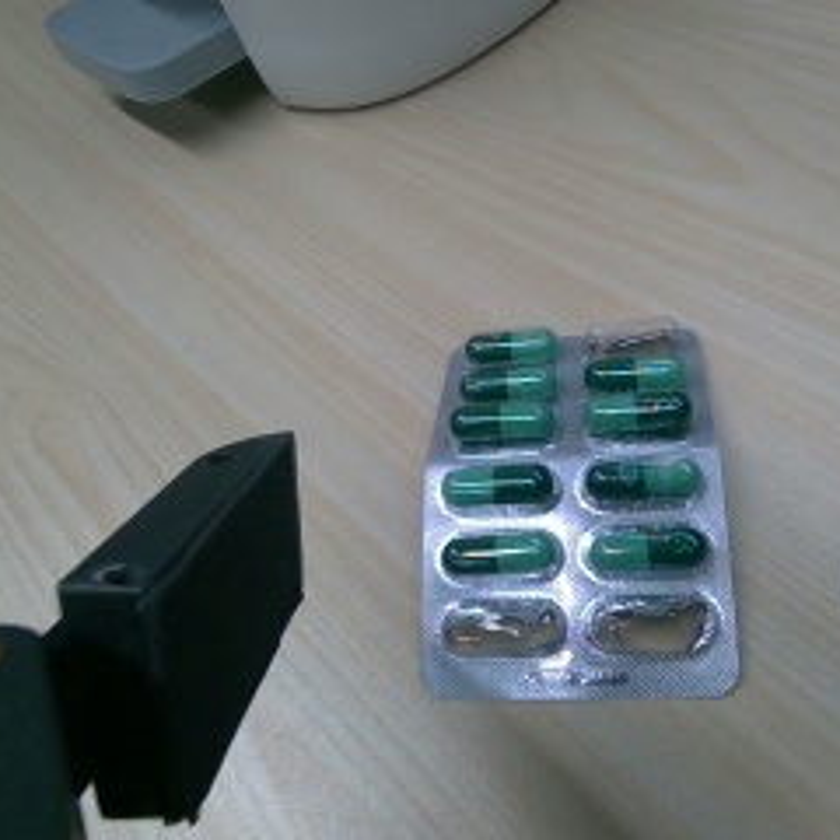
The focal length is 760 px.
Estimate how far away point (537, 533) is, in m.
0.142
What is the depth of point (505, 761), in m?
0.132
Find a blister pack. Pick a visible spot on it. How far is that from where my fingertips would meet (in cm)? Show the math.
Where the fingertips would meet: pixel (563, 464), depth ~ 11.2 cm
Blister pack: pixel (575, 509), depth ~ 14.4 cm
Ahead = object depth - fingertip depth = 14.4 - 11.2 = 3.2 cm
Right of the fingertips ~ 0.5 cm
Down from the fingertips ~ 1.0 cm
Total distance = sqrt(ahead**2 + right**2 + down**2) = sqrt(3.2**2 + 0.5**2 + 1.0**2) = 3.4 cm
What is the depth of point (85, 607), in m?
0.063
